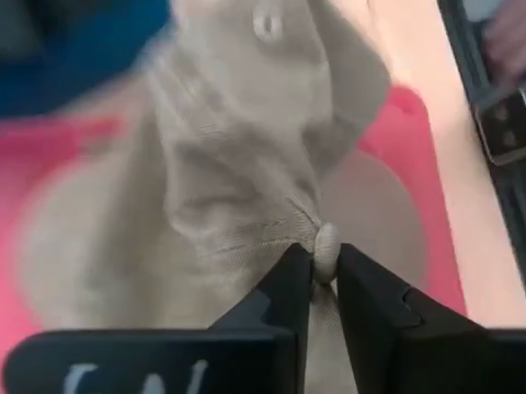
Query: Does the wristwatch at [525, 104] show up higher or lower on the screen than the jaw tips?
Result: higher
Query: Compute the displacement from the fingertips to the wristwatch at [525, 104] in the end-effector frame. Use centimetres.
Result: right by 14 centimetres, up by 4 centimetres, forward by 13 centimetres
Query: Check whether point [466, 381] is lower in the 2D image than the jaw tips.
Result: yes
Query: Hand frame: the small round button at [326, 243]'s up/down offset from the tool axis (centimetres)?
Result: up by 1 centimetre
